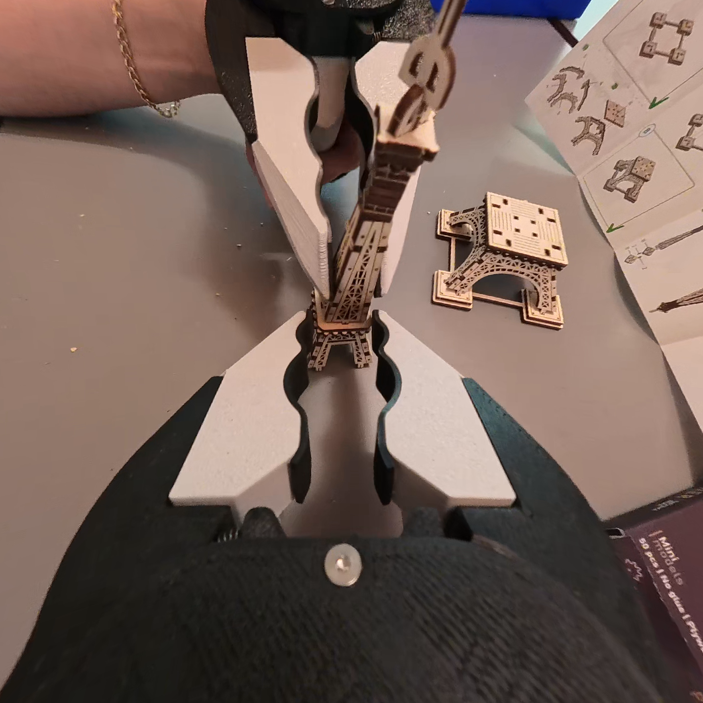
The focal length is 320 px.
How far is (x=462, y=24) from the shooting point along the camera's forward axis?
0.406 metres

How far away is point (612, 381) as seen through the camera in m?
0.197

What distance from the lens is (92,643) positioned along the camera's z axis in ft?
0.139

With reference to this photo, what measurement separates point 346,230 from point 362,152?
2.57 inches

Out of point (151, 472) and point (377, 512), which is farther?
point (377, 512)

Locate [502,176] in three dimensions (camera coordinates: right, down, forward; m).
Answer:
(0.129, -0.151, 0.274)

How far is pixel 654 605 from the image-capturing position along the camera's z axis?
13.3cm

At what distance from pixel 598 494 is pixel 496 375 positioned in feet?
0.241

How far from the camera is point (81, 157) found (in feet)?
0.731

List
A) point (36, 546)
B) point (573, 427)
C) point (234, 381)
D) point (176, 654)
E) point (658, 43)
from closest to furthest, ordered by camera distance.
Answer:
point (176, 654)
point (234, 381)
point (36, 546)
point (573, 427)
point (658, 43)

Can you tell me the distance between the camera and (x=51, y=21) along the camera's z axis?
185 millimetres

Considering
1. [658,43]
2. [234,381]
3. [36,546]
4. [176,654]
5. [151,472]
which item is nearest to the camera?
[176,654]

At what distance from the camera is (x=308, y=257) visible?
124 mm

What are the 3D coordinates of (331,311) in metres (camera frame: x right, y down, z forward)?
(-0.009, -0.018, 0.135)

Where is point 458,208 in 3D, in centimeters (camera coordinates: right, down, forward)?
(8.3, -11.2, 24.8)

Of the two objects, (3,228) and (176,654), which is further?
(3,228)

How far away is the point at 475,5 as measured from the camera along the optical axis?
16.30 inches

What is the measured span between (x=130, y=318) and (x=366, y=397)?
13.8 cm

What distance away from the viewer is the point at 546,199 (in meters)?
0.266

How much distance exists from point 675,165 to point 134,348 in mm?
368

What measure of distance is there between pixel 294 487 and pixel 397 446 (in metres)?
0.026

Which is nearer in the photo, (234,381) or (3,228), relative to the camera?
(234,381)

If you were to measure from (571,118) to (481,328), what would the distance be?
228mm
